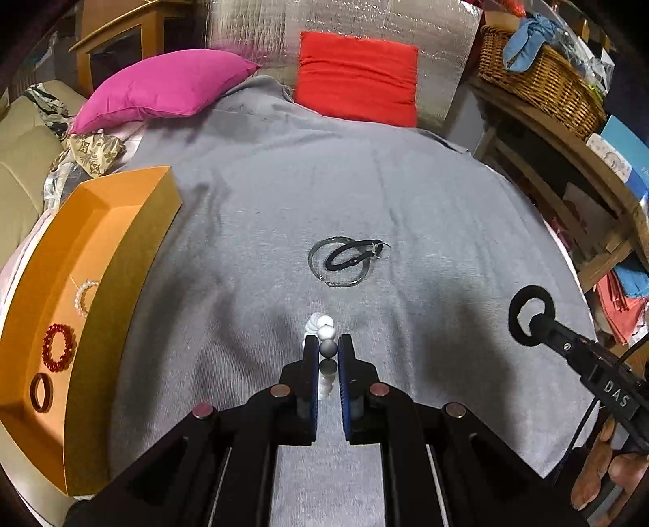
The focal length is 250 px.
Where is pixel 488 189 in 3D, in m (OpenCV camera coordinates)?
(0.361, -0.196, 0.437)

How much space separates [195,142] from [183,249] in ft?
1.027

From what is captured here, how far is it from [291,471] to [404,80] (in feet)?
3.155

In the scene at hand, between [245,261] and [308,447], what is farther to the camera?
[245,261]

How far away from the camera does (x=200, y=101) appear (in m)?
0.314

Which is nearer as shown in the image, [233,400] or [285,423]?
[285,423]

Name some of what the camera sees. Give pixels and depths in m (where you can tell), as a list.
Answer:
- red bead bracelet [59, 352]
- orange box [122, 260]: 0.175 m
- grey blanket [406, 195]: 0.353 m

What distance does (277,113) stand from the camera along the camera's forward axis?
0.455 m

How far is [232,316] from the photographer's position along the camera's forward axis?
0.705 feet

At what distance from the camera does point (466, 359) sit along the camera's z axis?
0.210 meters

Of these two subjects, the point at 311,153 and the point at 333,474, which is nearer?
the point at 333,474

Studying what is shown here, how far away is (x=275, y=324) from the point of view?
21.6 cm

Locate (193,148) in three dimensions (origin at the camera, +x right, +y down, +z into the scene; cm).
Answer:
(-25.6, -25.5, 39.2)

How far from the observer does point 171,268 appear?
0.223 m

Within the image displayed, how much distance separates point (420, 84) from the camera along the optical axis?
0.681 m

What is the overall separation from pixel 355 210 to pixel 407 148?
0.293 meters

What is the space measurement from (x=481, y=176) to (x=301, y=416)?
0.625 m

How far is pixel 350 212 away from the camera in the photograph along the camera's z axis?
1.017ft
